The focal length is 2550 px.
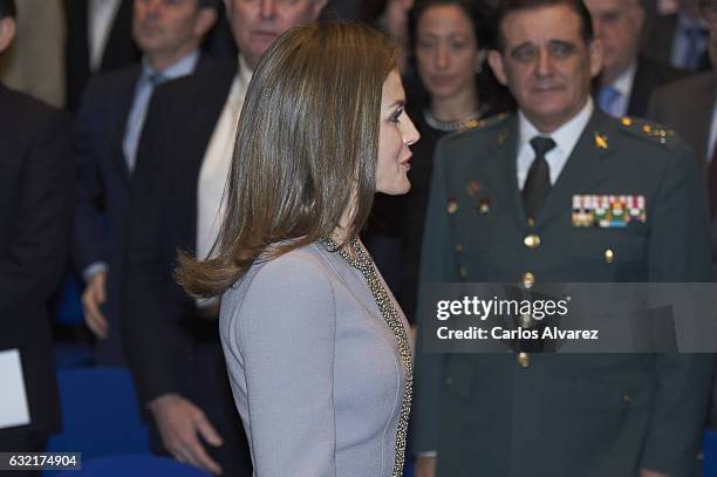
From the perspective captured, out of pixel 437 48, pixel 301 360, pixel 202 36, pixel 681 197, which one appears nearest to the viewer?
pixel 301 360

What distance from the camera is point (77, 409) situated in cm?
718

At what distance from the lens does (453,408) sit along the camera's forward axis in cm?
664

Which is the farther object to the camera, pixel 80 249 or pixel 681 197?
pixel 80 249

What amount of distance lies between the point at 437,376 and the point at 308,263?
8.72ft

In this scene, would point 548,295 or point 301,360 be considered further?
point 548,295

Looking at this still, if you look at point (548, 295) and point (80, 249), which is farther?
point (80, 249)

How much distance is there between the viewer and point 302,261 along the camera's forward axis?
4043 millimetres

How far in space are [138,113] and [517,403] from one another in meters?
3.48

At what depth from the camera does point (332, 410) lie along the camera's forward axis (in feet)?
13.1

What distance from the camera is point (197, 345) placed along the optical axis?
7.19 meters

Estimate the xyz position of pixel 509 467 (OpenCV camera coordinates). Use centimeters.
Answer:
(38, 58, 648)

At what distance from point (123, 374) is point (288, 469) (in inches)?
136

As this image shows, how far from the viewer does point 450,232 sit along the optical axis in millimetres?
6750

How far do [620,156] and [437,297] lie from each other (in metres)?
0.59

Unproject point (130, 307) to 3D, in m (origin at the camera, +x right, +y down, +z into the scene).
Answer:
(-0.64, 0.19, 7.11)

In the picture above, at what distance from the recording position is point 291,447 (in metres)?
3.92

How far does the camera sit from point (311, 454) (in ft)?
12.9

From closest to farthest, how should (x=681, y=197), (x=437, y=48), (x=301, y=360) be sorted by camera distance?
(x=301, y=360), (x=681, y=197), (x=437, y=48)

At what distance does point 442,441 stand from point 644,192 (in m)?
0.87

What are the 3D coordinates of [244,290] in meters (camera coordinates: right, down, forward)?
(-0.18, 0.08, 4.11)

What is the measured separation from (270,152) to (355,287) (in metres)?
0.37

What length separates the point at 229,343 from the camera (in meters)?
4.21
